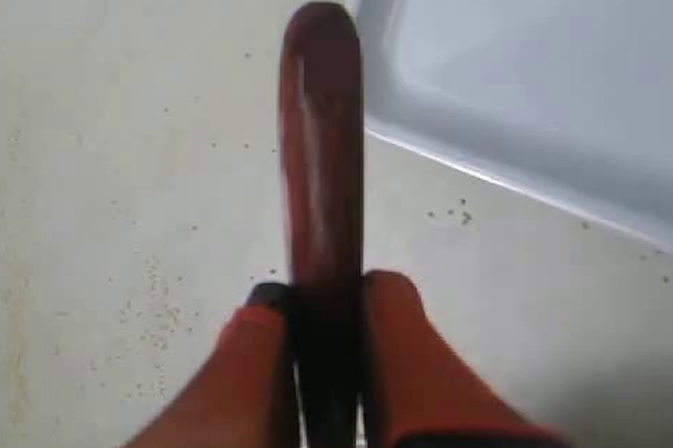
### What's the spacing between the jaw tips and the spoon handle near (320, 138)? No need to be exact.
about 45 millimetres

